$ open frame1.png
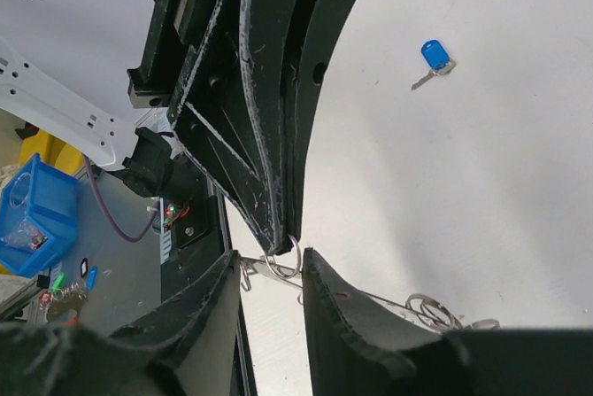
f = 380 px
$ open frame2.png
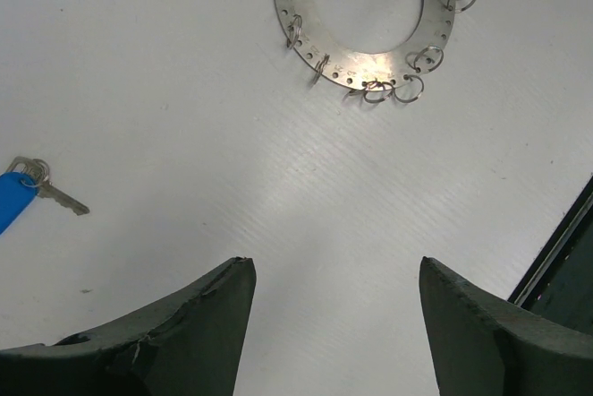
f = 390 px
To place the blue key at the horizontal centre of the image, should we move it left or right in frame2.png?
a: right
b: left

a

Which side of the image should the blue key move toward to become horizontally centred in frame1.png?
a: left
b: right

a

